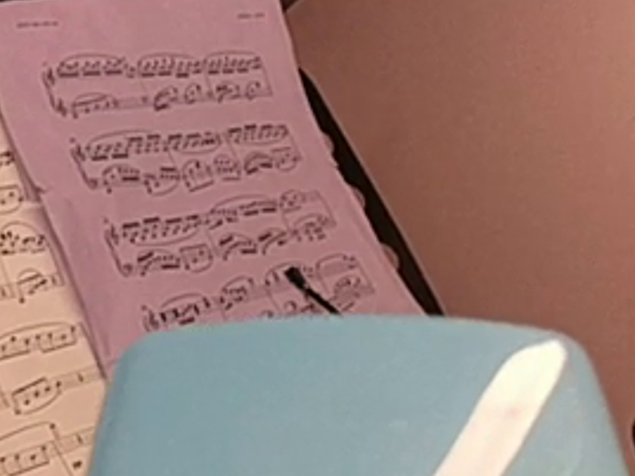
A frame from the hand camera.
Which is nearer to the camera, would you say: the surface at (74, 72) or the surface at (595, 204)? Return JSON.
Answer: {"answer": "surface at (74, 72)"}
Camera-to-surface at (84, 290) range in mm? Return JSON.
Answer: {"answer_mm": 348}
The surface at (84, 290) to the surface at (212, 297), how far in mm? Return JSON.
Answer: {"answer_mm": 70}
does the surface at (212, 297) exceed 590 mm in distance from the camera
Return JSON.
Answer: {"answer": false}
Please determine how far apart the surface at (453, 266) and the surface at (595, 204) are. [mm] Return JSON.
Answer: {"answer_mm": 194}
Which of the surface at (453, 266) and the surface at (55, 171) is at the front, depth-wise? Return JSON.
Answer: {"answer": "surface at (55, 171)"}
